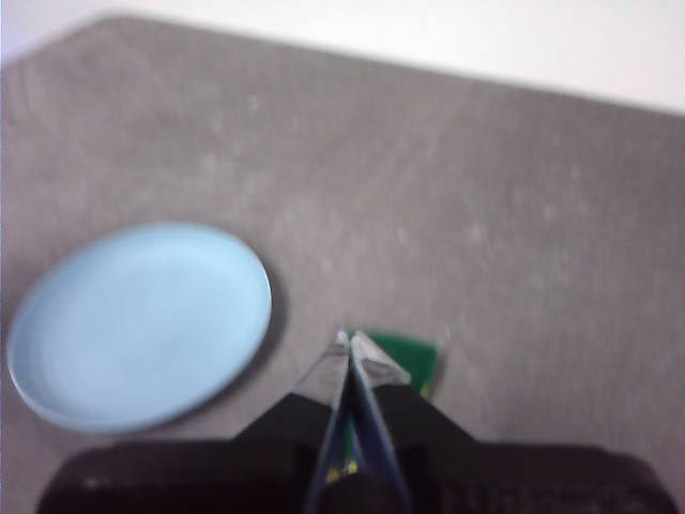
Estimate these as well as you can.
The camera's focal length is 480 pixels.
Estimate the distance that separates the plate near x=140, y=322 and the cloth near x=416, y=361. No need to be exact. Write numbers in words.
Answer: nine inches
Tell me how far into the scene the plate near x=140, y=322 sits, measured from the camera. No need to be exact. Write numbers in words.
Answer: sixteen inches
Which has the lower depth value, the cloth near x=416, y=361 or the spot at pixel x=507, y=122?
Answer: the cloth near x=416, y=361
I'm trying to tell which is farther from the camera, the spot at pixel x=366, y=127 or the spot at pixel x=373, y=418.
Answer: the spot at pixel x=366, y=127
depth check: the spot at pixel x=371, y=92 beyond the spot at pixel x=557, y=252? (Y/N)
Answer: Y
